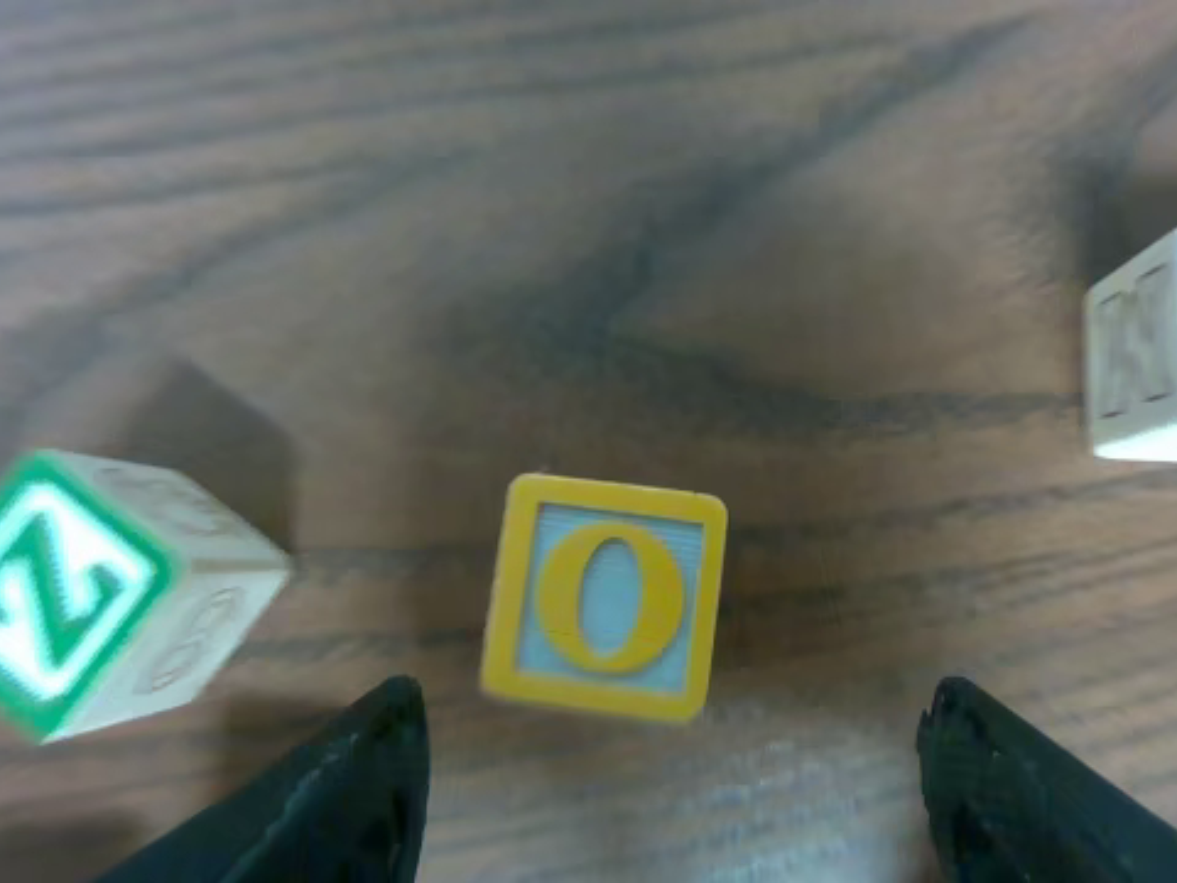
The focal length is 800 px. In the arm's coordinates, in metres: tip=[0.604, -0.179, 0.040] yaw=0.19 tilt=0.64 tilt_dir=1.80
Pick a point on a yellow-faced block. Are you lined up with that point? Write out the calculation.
Yellow-faced block: pixel (599, 641)
Where the gripper would land, going straight down: (662, 713)
Gap right in the image ≈ -0.008 m
Gap up in the image ≈ 0.010 m
Image right, in the arm's axes = (cos(yaw), sin(yaw)) = (cos(0.19), sin(0.19)) = (0.982, 0.189)
Image up, in the arm's axes = (-sin(yaw), cos(yaw)) = (-0.189, 0.982)
Move = gap right × image right + gap up × image up = -0.008 × (0.982, 0.189) + 0.010 × (-0.189, 0.982) = (-0.010, 0.008) m
New position = tip + move = (0.604, -0.179) + (-0.010, 0.008) = (0.594, -0.171) m
Distance to move = √((-0.010)² + 0.008²) = 0.013 m
Lined up (within 0.02 m)? 0.013 < 0.02, so yes
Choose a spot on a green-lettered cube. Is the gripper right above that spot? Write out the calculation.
Green-lettered cube: pixel (91, 599)
Where the gripper would land, going straight down: (662, 713)
Gap right in the image ≈ -0.079 m
Gap up in the image ≈ 0.014 m
Image right, in the arm's axes = (cos(yaw), sin(yaw)) = (cos(0.19), sin(0.19)) = (0.982, 0.189)
Image up, in the arm's axes = (-sin(yaw), cos(yaw)) = (-0.189, 0.982)
Move = gap right × image right + gap up × image up = -0.079 × (0.982, 0.189) + 0.014 × (-0.189, 0.982) = (-0.080, -0.001) m
New position = tip + move = (0.604, -0.179) + (-0.080, -0.001) = (0.524, -0.180) m
Distance to move = √((-0.080)² + (-0.001)²) = 0.080 m
Lined up (within 0.02 m)? 0.080 ≥ 0.02, so no
